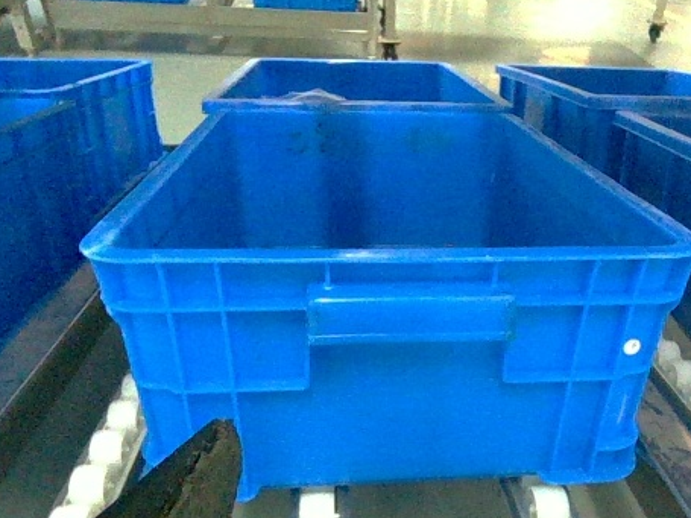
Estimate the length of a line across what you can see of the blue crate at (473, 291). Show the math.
Physical size ≈ 30.0 cm
Opposite edges: (110, 310), (684, 281)
Size in pixels = sqrt((684 - 110)^2 + (310 - 281)^2) = 575 px
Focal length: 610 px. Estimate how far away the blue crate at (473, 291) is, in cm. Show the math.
Distance from the camera = focal length * physical size / size in pixels = 610 * 30.0 / 575 = 31.8 cm
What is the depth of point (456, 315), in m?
0.307
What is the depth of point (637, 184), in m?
0.698
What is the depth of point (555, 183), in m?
0.530
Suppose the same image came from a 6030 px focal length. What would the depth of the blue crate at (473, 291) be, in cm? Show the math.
Distance from the camera = focal length * physical size / size in pixels = 6030 * 30.0 / 575 = 314.6 cm
